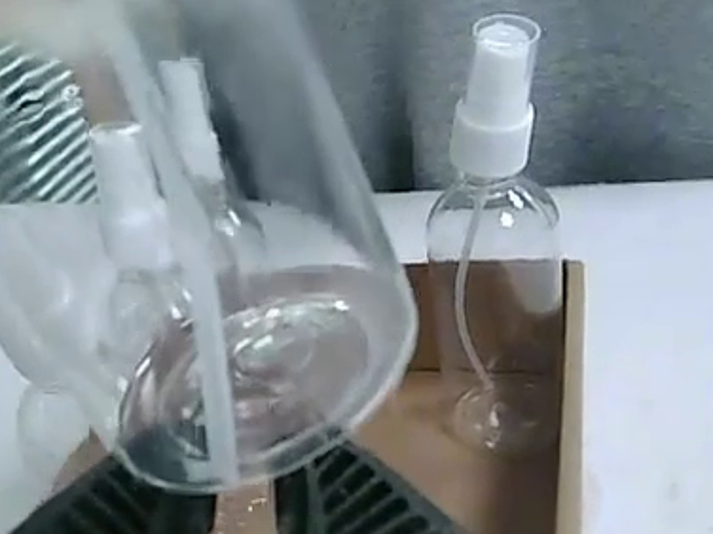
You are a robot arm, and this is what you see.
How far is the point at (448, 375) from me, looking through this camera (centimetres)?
Its depth is about 33.1 centimetres.
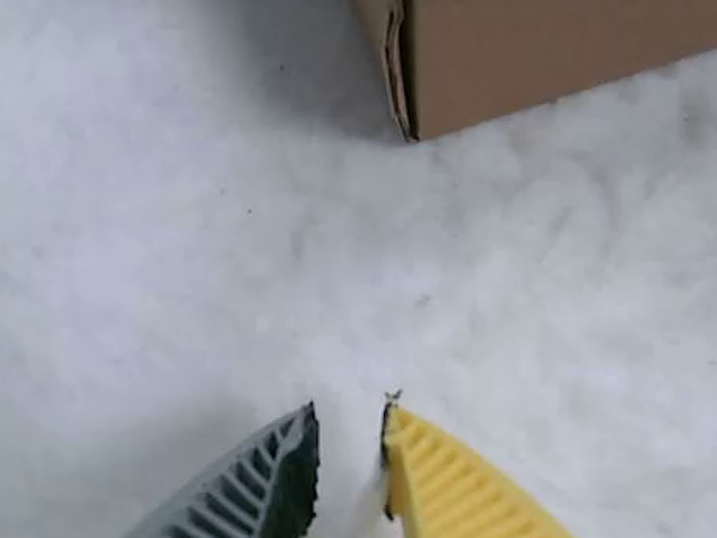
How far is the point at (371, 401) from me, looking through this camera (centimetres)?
Its depth is about 16.7 centimetres.
